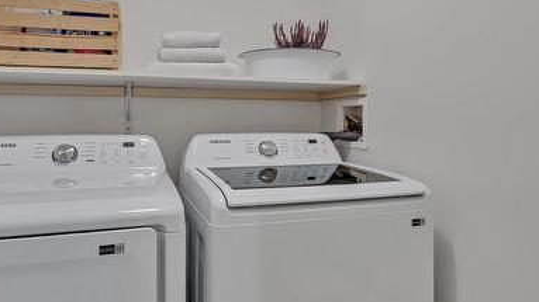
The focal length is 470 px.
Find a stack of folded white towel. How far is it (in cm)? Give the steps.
Position in the image: (192, 55)
Endpoints: (158, 52), (237, 66)
Span in the image = √((237 − 158)² + (66 − 52)²) = 80 px
Real span ≈ 25.0 cm
Depth = focal length × real span ÷ span in the image = 470 × 25.0 ÷ 80 = 146.9 cm
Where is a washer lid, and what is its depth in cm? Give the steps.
Position in the image: (308, 183)
Endpoints: (199, 169), (427, 188)
Span in the image = √((427 − 199)² + (188 − 169)²) = 229 px
Real span ≈ 61.6 cm
Depth = focal length × real span ÷ span in the image = 470 × 61.6 ÷ 229 = 126.4 cm
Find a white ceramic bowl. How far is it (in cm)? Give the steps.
Position in the image: (290, 63)
Endpoints: (238, 55), (334, 63)
Span in the image = √((334 − 238)² + (63 − 55)²) = 96 px
Real span ≈ 31.5 cm
Depth = focal length × real span ÷ span in the image = 470 × 31.5 ÷ 96 = 154.2 cm
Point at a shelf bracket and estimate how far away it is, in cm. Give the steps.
Position in the image: (128, 108)
Endpoints: (128, 82), (128, 134)
Span in the image = 134 − 82 = 52 px
Real span ≈ 18.1 cm
Depth = focal length × real span ÷ span in the image = 470 × 18.1 ÷ 52 = 163.6 cm
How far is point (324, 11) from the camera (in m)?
1.916
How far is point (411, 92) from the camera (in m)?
1.371
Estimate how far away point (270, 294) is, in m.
1.069
